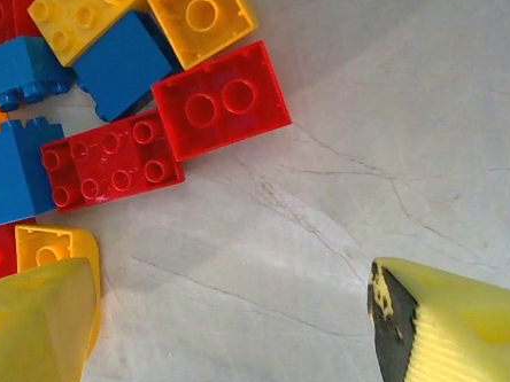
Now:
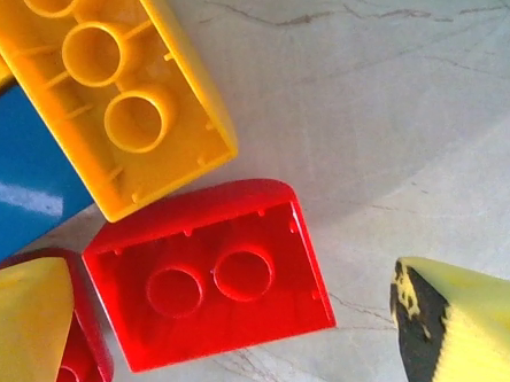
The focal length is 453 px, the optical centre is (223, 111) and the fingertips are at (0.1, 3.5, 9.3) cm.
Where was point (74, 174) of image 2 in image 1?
[168, 46]
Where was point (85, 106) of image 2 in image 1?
[177, 10]
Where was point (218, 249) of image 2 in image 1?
[225, 81]
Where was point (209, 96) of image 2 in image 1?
out of view
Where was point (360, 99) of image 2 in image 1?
[341, 10]
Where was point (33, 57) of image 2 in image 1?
out of view
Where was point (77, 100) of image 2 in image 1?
[173, 7]
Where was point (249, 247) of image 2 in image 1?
[241, 78]
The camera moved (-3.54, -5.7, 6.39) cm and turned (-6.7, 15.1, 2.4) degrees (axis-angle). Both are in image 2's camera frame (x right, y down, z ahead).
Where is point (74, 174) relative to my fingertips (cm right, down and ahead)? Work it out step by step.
Same point in image 1: (168, 46)
Lens distortion: small
Corrected for the turn = (168, 46) rotated by (6.7, -15.1, -2.4) degrees = (32, -11)
Shift in y = -11 − 174 = -185 px
Pixels from centre = -11 − 111 = -122 px
Depth = (focal length × move down − pixels from centre × move ahead) ÷ shift = (453 × (-5.7) − (-122) × 6.39) ÷ (-185) = (-2582.1 − (-779.58)) ÷ (-185) = -1802.52 ÷ (-185) = 9.7 cm
Right of the camera = (x − centre x) × depth ÷ focal length = (74 − 223) × 9.7 ÷ 453 = -3.2 cm
Down from the camera = (y − centre y) × depth ÷ focal length = (174 − 111) × 9.7 ÷ 453 = 1.3 cm
Offset = (right, down, depth) − fingertips = (-3.2, 1.3, 9.7) − (0.1, 3.5, 9.3) = (-3.3, -2.2, 0.4) cm
Would the fingertips close on that exact spot? maybe
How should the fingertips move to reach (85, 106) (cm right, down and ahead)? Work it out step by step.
Same point in image 1: (177, 10)
Lens distortion: small
Corrected for the turn = (177, 10) rotated by (6.7, -15.1, -2.4) degrees = (40, -52)
Shift in y = -52 − 106 = -158 px
Pixels from centre = -52 − 111 = -163 px
Depth = (focal length × move down − pixels from centre × move ahead) ÷ shift = (453 × (-5.7) − (-163) × 6.39) ÷ (-158) = (-2582.1 − (-1041.57)) ÷ (-158) = -1540.53 ÷ (-158) = 9.8 cm
Right of the camera = (x − centre x) × depth ÷ focal length = (85 − 223) × 9.8 ÷ 453 = -3.0 cm
Down from the camera = (y − centre y) × depth ÷ focal length = (106 − 111) × 9.8 ÷ 453 = -0.1 cm
Offset = (right, down, depth) − fingertips = (-3.0, -0.1, 9.8) − (0.1, 3.5, 9.3) = (-3.1, -3.6, 0.5) cm
Would the fingertips close on that exact spot? no
